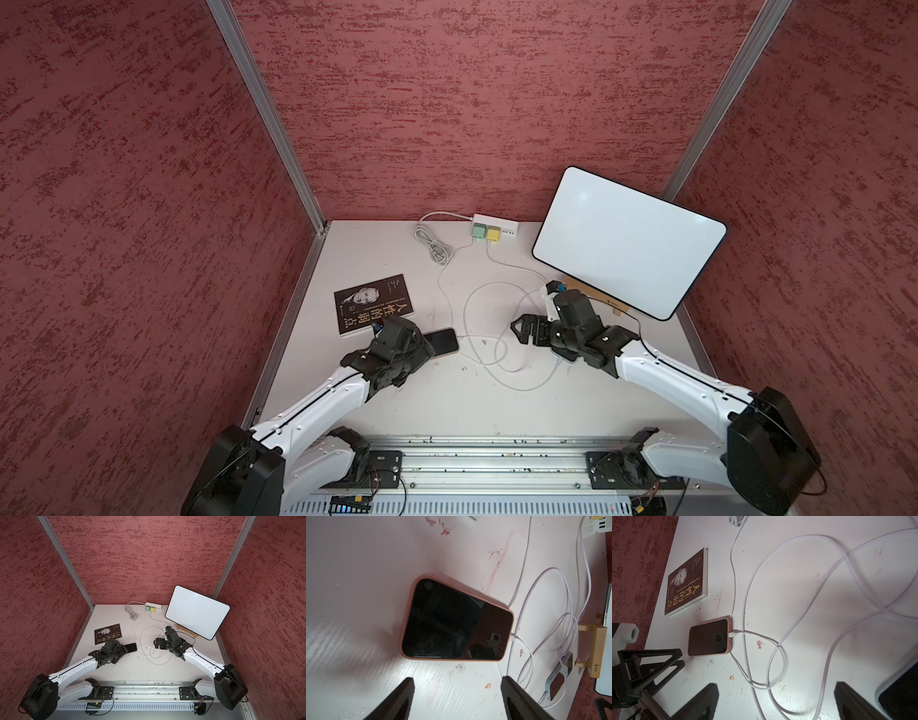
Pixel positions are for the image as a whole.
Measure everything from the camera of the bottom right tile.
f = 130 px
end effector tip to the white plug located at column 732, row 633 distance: 20 centimeters.
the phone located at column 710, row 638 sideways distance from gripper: Left by 16 centimeters.
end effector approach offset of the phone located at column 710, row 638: 19 centimeters.
